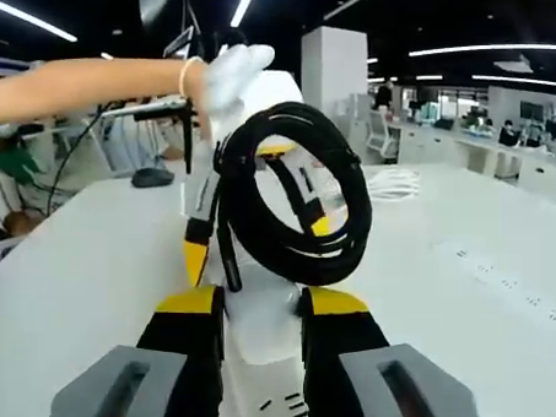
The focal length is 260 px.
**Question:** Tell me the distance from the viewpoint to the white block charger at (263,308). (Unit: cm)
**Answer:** 10.7 cm.

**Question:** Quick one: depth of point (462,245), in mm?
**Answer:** 298 mm.

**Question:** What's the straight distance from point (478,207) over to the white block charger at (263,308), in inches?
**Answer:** 20.9 in.

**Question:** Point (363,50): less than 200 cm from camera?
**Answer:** No.

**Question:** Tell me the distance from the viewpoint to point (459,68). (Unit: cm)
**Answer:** 367.3 cm.

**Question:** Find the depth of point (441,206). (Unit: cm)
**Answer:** 43.6 cm.

